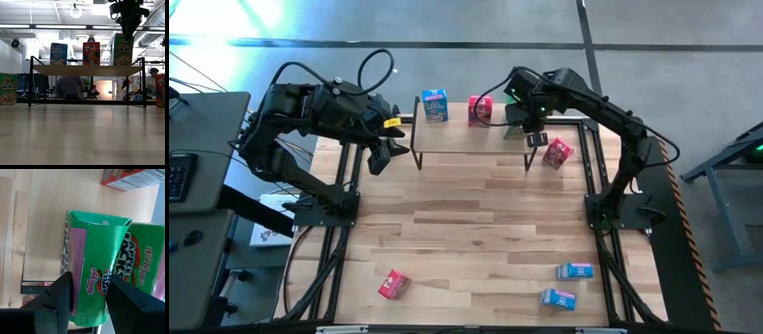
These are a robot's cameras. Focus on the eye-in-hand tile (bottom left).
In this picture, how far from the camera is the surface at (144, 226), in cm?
13.4 cm
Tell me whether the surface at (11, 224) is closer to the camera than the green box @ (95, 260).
no
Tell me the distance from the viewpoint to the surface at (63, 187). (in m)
0.193 m
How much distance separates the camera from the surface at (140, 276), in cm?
13.2 cm
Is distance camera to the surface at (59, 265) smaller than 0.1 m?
no
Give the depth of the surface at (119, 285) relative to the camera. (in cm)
8.1 cm
